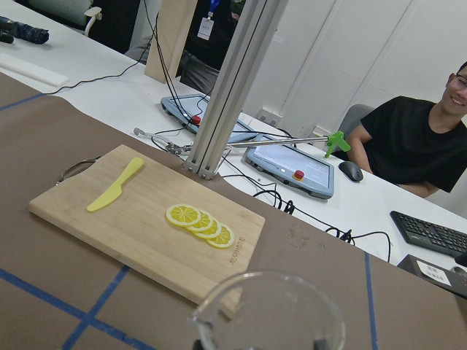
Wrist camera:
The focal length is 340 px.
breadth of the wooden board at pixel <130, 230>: 13in.
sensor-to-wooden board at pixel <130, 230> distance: 20in.
